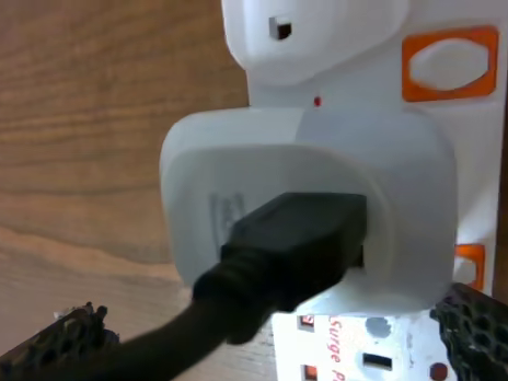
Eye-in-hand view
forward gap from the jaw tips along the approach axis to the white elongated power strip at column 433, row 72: 0.7 inches
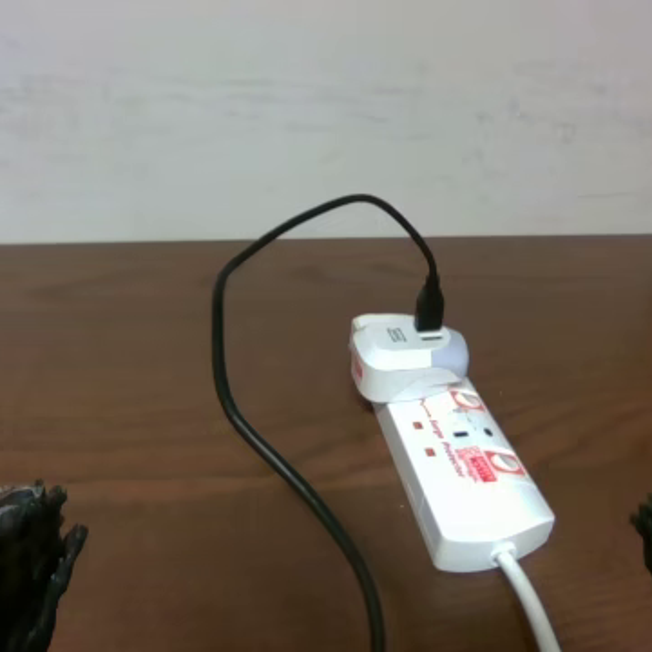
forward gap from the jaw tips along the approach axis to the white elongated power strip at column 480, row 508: 6.0 inches
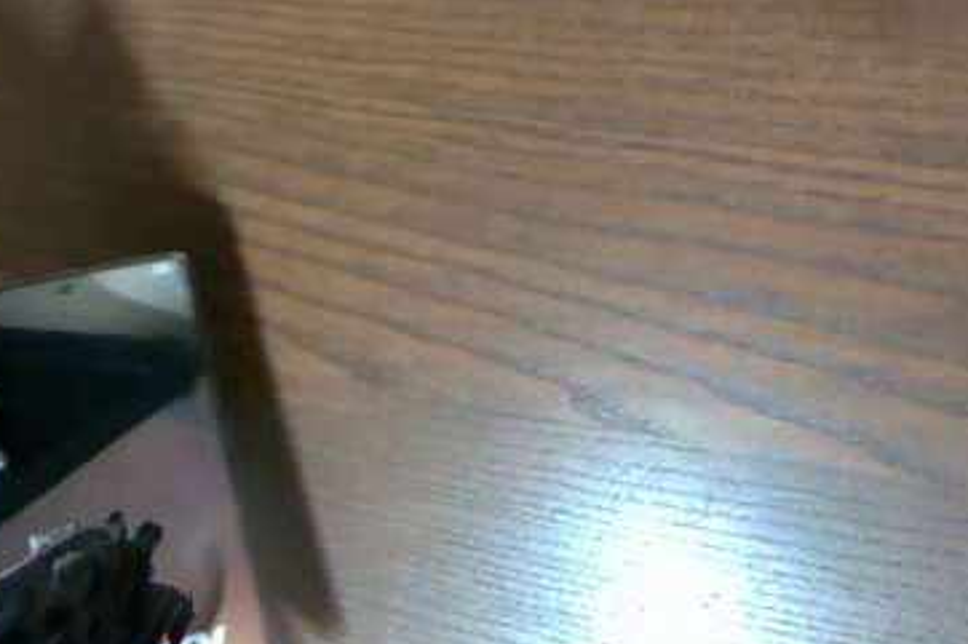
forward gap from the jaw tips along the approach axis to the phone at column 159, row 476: 7.2 inches
